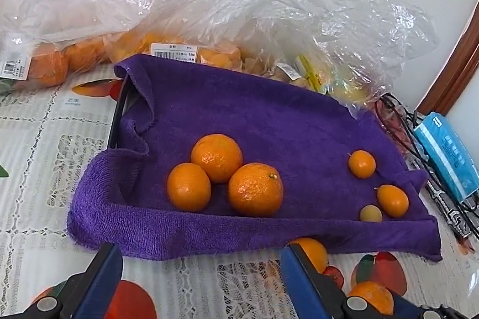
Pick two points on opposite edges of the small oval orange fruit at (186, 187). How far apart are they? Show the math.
Actual span ≈ 3.1 cm
Edges: (166, 187), (210, 187)
Apparent span = 210 - 166 = 44 px
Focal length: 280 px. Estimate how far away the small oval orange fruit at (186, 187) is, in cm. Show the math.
Distance from the camera = focal length · actual span / apparent span = 280 · 3.1 / 44 = 19.7 cm
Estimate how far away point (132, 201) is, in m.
0.200
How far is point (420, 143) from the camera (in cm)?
38.3
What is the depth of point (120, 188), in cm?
18.7
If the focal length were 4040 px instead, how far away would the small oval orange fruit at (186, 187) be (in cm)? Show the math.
Distance from the camera = focal length · actual span / apparent span = 4040 · 3.1 / 44 = 284.6 cm
